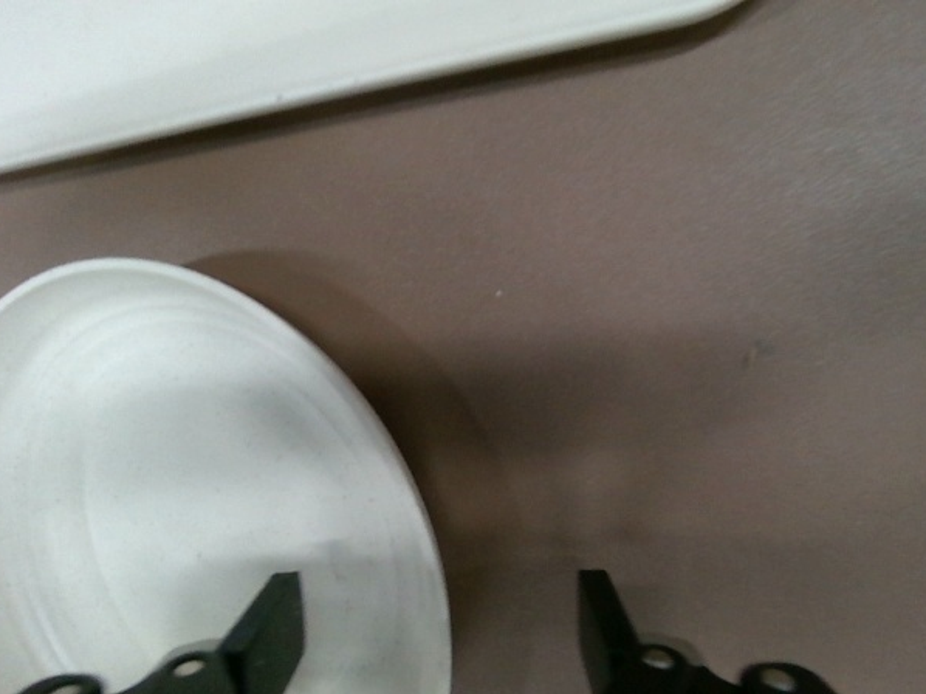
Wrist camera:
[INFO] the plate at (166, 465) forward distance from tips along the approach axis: 0.036 m
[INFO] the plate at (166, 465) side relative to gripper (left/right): left
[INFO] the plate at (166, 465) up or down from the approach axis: up
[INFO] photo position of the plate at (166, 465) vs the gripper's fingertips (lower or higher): higher
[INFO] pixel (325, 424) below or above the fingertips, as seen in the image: above
